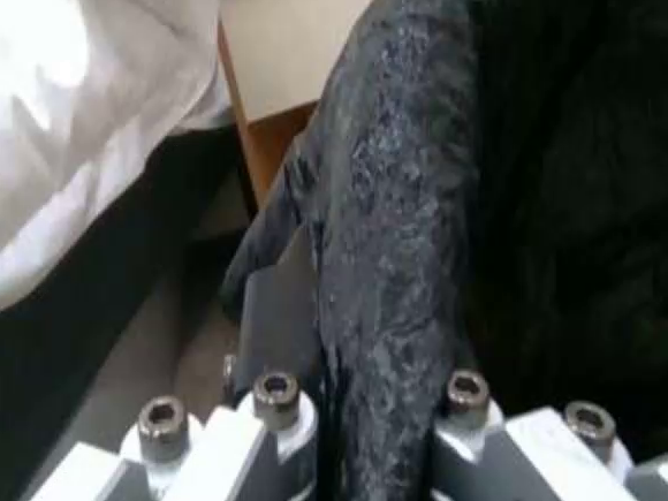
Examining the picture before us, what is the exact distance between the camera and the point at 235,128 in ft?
2.924

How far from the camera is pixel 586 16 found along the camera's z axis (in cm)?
16.8

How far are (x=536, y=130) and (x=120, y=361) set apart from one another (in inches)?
22.18

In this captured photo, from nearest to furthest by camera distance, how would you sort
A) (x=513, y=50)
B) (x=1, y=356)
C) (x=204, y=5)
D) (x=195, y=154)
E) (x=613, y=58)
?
(x=513, y=50) < (x=613, y=58) < (x=1, y=356) < (x=204, y=5) < (x=195, y=154)

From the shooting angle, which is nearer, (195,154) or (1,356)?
(1,356)

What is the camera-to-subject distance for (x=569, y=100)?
0.186 m

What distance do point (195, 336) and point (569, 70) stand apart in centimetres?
82.9

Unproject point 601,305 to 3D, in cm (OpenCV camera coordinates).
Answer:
(9.6, 1.5, 21.0)

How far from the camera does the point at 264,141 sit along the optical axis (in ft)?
2.534

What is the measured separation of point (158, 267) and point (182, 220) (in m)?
0.083

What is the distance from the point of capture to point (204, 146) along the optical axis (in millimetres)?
798

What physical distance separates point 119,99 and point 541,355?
42.4 cm

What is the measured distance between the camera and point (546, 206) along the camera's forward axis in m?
0.199

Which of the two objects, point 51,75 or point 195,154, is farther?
point 195,154

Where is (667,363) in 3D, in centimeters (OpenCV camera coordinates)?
(11.9, 3.0, 20.8)

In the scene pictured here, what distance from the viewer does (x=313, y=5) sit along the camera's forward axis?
0.682 m

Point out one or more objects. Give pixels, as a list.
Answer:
- crinkled liner (394, 222)

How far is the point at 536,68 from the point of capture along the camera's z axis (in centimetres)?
16.8
